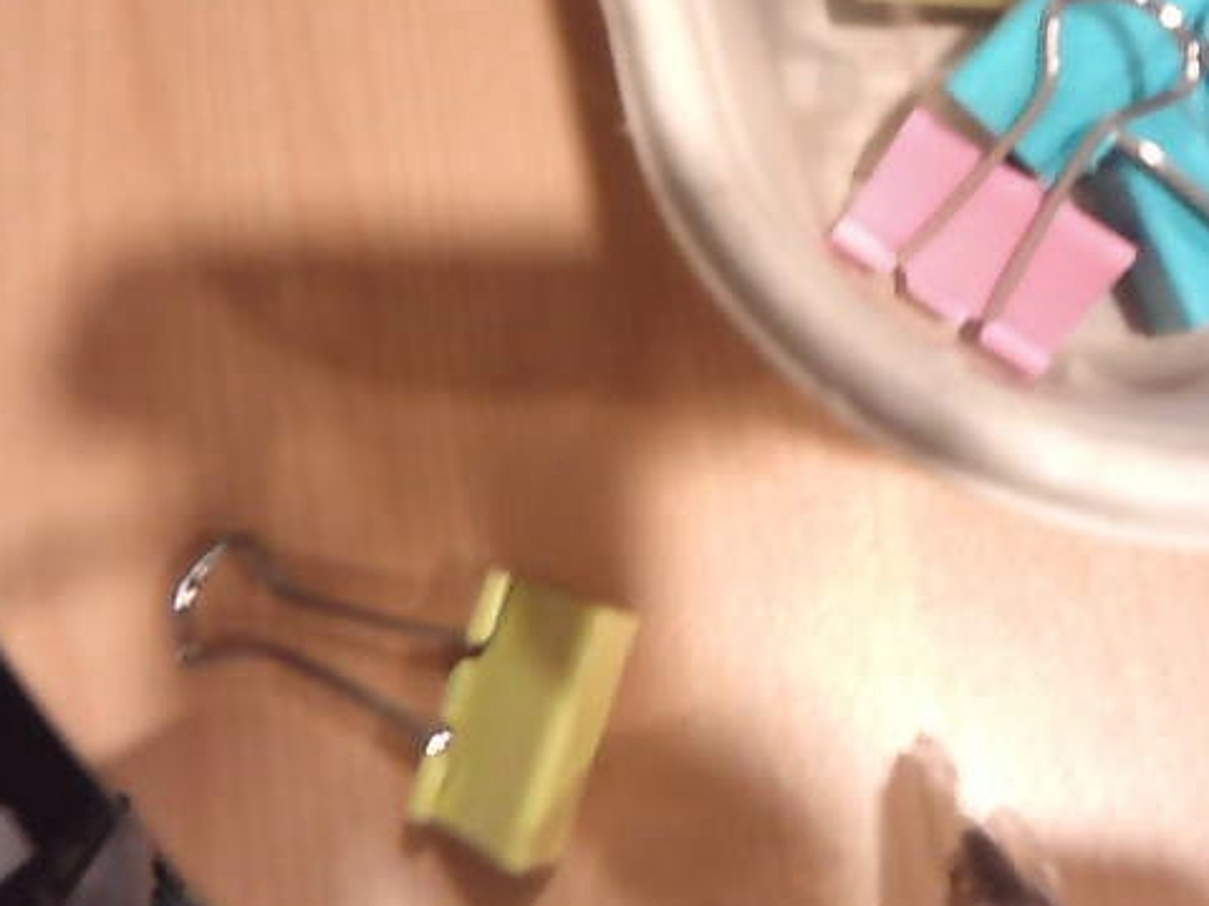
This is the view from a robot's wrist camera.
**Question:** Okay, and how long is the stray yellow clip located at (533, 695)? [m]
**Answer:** 0.026m

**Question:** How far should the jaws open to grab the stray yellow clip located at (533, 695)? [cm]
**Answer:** 1.7cm

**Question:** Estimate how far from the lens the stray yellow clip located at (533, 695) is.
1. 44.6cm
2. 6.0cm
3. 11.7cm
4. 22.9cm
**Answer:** 3.

